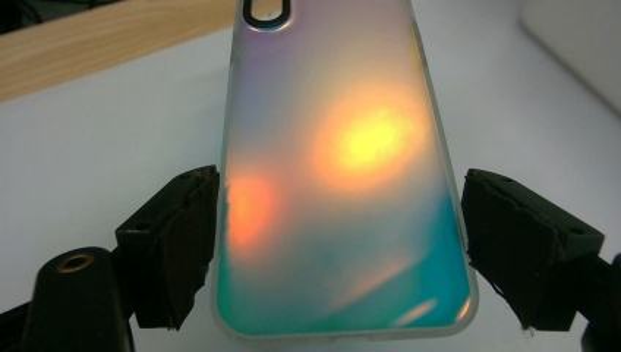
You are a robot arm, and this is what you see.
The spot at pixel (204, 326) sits 0.151 meters from the camera.
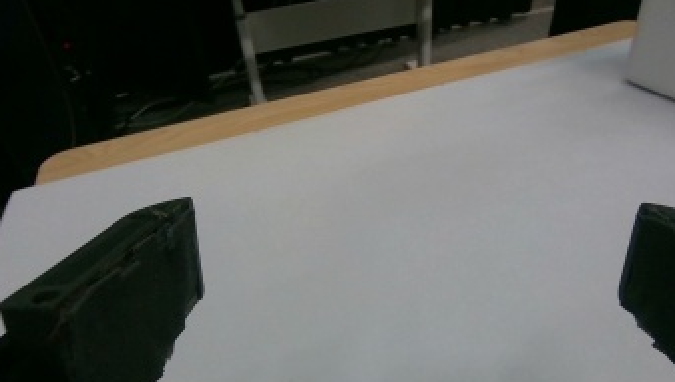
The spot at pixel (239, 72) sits 2.064 meters from the camera.
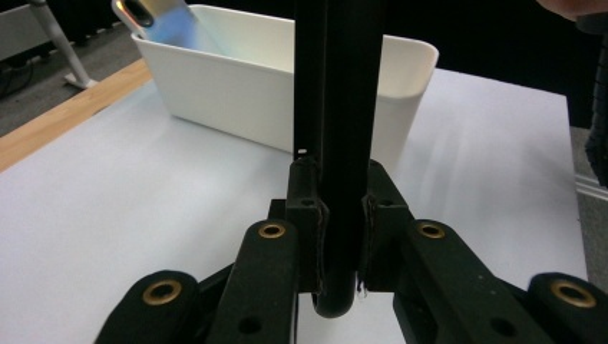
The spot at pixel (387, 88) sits 0.315 meters from the camera.
